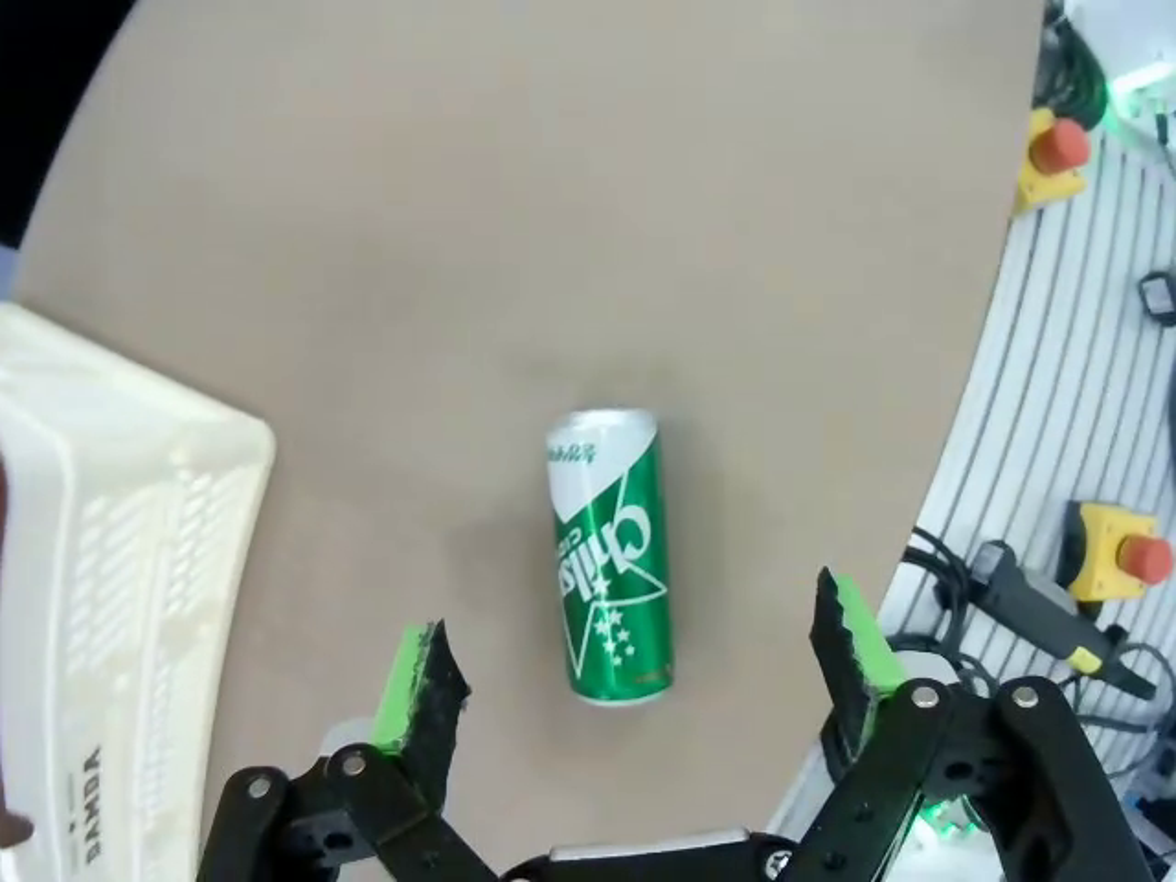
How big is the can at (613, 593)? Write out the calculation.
Physical span: about 13.7 cm
Edges: (600, 411), (621, 704)
Span in the image = sqrt((621 - 600)^2 + (704 - 411)^2) = 294 px
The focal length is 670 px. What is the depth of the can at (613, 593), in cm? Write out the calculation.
Distance = focal length * physical span / span in the image = 670 * 13.7 / 294 = 31.2 cm
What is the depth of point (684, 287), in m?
0.331
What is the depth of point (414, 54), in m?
0.322
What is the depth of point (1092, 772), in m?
0.068
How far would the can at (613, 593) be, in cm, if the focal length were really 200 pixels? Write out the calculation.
Distance = focal length * physical span / span in the image = 200 * 13.7 / 294 = 9.3 cm
